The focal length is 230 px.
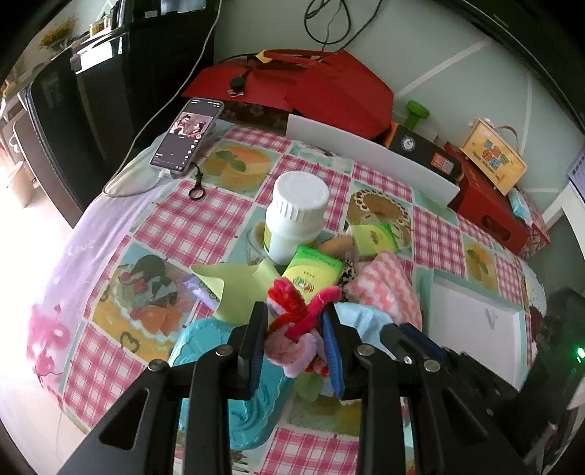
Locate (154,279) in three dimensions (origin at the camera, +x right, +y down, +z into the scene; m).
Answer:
(-0.157, 0.033, 0.222)

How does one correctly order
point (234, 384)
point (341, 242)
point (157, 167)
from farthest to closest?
point (157, 167)
point (341, 242)
point (234, 384)

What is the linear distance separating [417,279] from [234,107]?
62.0 centimetres

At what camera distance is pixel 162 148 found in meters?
0.307

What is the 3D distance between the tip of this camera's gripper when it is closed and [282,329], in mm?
18

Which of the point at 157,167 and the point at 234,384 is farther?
the point at 157,167

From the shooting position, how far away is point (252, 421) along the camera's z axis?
10.8 cm

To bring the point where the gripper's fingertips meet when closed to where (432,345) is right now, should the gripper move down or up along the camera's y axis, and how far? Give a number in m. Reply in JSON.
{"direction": "down", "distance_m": 0.039}

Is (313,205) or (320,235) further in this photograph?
(320,235)

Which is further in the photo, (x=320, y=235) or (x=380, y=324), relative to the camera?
(x=320, y=235)

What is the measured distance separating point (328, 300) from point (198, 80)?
62.4 centimetres

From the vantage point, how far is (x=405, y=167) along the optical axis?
40.1cm

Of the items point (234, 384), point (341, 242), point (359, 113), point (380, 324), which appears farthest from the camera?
point (359, 113)

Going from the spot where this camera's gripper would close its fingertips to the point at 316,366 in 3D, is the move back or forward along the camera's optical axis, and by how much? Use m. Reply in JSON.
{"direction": "back", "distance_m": 0.019}

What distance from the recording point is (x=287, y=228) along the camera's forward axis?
20.6 cm

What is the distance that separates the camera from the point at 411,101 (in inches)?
19.01

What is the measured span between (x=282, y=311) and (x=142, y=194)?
0.993 ft

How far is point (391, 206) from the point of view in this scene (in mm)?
346

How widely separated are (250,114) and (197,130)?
28.9cm

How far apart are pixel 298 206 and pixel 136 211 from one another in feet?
0.797

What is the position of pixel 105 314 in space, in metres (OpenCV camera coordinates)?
(-0.215, 0.073, 0.187)

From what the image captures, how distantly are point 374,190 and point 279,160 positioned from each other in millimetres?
170

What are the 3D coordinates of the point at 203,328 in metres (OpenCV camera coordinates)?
(-0.058, 0.051, 0.135)

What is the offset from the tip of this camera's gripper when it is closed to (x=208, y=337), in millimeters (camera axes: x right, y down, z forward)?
(-54, 22, 1)

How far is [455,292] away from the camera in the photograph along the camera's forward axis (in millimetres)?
277

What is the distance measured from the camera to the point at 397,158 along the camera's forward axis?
39.5 centimetres

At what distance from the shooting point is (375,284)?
20.9cm
